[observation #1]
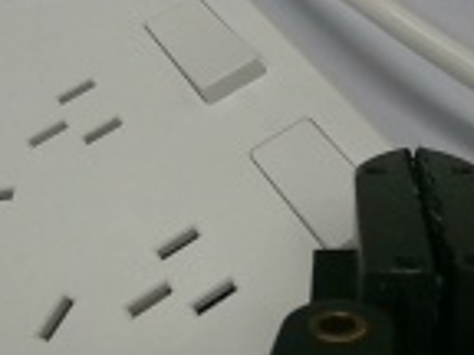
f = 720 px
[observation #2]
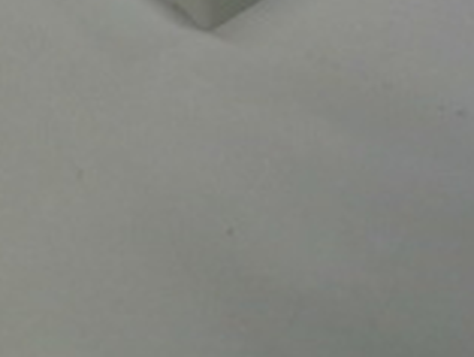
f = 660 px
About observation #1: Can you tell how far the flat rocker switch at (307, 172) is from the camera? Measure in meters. That's 0.13m.
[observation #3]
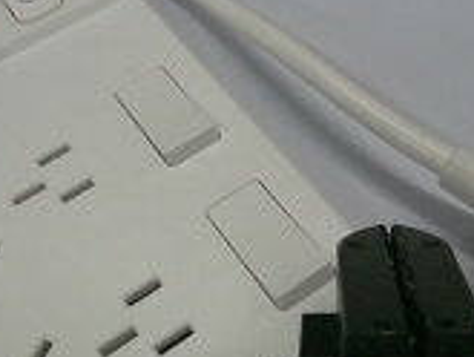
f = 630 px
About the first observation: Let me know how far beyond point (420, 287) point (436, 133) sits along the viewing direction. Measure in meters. That's about 0.09m.
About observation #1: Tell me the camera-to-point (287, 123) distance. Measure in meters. Its depth is about 0.14m.
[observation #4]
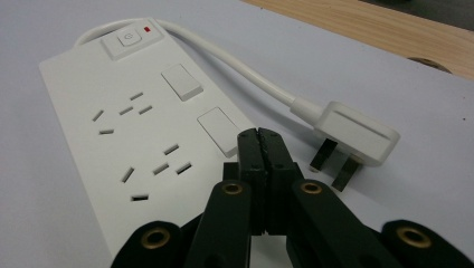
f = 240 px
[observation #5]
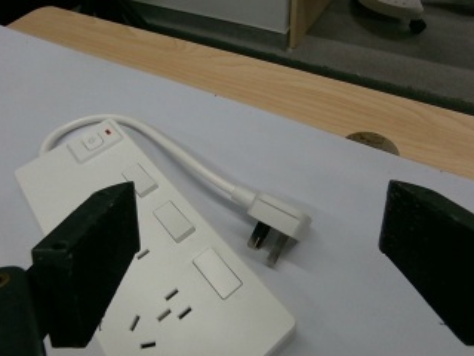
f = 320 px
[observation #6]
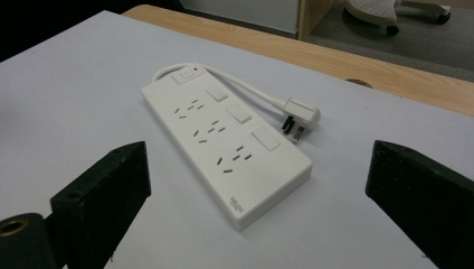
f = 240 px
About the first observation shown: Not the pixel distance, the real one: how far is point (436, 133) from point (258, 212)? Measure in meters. About 0.05m.
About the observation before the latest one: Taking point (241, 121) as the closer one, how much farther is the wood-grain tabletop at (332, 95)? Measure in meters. by 0.04m
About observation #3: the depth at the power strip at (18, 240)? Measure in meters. Maybe 0.14m.
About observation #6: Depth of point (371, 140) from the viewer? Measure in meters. The camera is 0.25m from point (371, 140).
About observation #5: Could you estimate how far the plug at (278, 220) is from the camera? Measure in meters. Around 0.19m.
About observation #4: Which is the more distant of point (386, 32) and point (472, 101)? Point (386, 32) lies farther out.
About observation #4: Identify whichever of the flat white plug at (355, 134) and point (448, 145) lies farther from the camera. The more distant is point (448, 145).
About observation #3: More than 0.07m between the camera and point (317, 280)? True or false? True.
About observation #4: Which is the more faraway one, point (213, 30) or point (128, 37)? My answer is point (213, 30).
